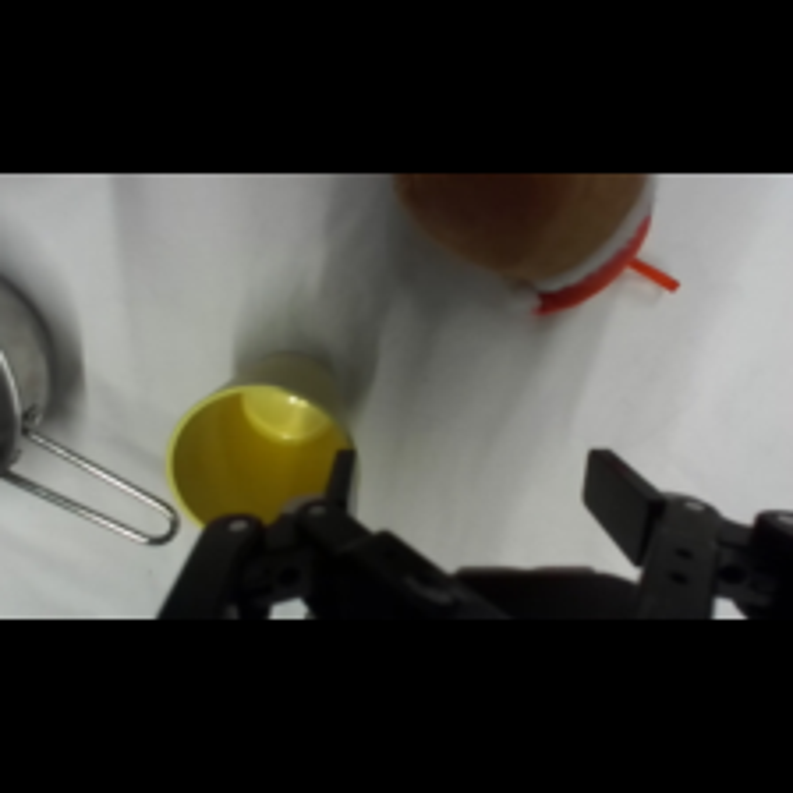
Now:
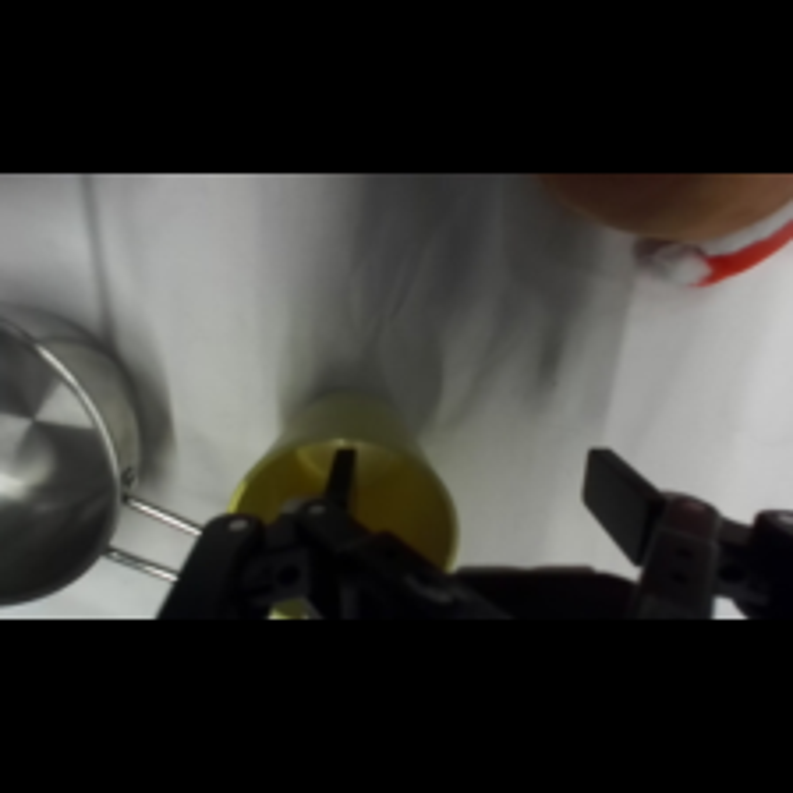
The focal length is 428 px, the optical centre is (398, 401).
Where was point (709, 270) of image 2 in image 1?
[539, 303]
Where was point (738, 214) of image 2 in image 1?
[542, 263]
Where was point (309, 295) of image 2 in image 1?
[216, 275]
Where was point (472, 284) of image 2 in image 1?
[360, 285]
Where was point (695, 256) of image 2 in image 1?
[528, 290]
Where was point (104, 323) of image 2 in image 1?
[23, 274]
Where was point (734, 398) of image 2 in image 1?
[573, 409]
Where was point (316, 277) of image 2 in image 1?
[223, 260]
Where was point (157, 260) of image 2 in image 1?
[77, 224]
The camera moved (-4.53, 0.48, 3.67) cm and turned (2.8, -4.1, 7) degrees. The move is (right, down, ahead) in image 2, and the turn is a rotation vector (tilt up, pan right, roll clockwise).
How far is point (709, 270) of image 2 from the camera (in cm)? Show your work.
Match in image 1: (539, 303)
Lens distortion: small
With the camera's turn undone = (539, 303) rotated by (-2.8, 4.1, -7) degrees = (560, 304)
Disparity in x = 560 - 709 = -149 px
Pixels from centre = 560 - 398 = 162 px
Depth = (focal length · move right - pixels from centre · move ahead) / disparity = (428 · (-4.53) - 162 · 3.67) / (-149) = (-1938.84 - 594.54) / (-149) = -2533.38 / (-149) = 17.0 cm
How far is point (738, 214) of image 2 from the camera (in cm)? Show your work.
Match in image 1: (542, 263)
Lens distortion: small
With the camera's turn undone = (542, 263) rotated by (-2.8, 4.1, -7) degrees = (557, 264)
Disparity in x = 557 - 738 = -181 px
Pixels from centre = 557 - 398 = 159 px
Depth = (focal length · move right - pixels from centre · move ahead) / disparity = (428 · (-4.53) - 159 · 3.67) / (-181) = (-1938.84 - 583.53) / (-181) = -2522.37 / (-181) = 13.9 cm
